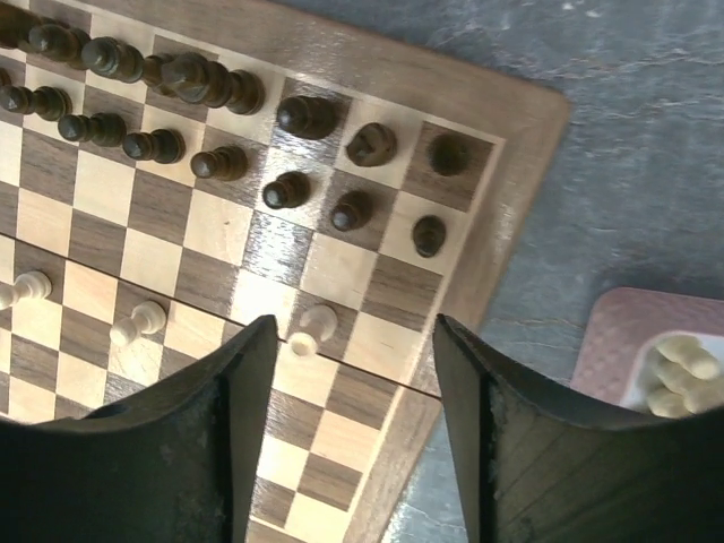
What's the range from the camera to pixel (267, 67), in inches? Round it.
Its depth is about 7 in.
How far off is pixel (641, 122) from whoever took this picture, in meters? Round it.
The depth is 0.19 m.
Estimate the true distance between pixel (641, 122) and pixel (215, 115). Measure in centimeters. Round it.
Approximately 19 cm.
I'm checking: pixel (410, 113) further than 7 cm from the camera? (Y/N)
Y
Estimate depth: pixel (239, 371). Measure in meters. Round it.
Somewhere near 0.10 m.
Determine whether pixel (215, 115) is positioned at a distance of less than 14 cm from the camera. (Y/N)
N
